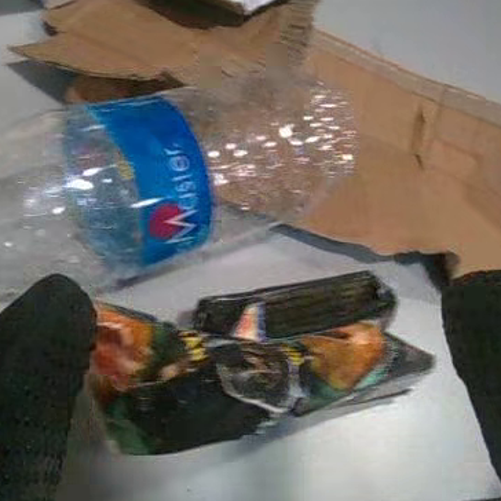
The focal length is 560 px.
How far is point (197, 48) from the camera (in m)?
0.24
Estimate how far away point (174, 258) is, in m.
0.17
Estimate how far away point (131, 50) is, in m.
0.22
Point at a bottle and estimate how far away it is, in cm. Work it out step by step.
Position in the image: (94, 192)
Edge pixels: (59, 110), (117, 285)
Apparent size = sqrt((117 - 59)^2 + (285 - 110)^2) = 184 px
Actual size: about 5.3 cm
Distance from the camera = focal length * actual size / apparent size = 560 * 5.3 / 184 = 16.1 cm
